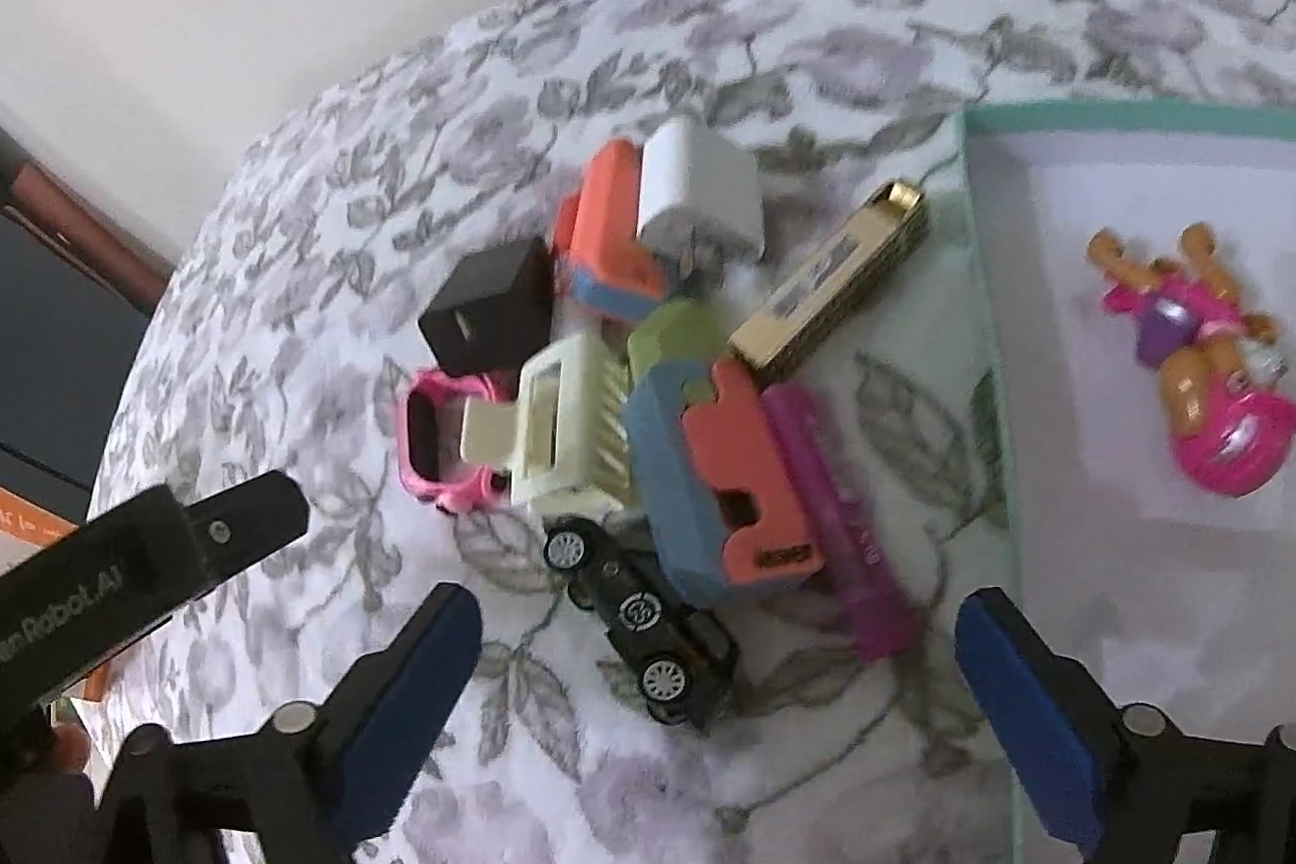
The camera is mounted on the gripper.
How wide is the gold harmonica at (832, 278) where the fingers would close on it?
The width of the gold harmonica at (832, 278) is 2.3 centimeters.

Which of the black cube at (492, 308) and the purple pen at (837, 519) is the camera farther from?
Between the purple pen at (837, 519) and the black cube at (492, 308), the one that lies farther from the camera is the black cube.

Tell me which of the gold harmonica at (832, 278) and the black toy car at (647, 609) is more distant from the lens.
Seen from the camera, of the gold harmonica at (832, 278) and the black toy car at (647, 609) the further one is the gold harmonica.

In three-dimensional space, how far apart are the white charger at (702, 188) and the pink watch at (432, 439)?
As the crow flies, the white charger at (702, 188) to the pink watch at (432, 439) is 14.3 centimeters.

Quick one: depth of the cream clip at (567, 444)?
From the lens, the cream clip at (567, 444) is about 17.5 centimeters away.

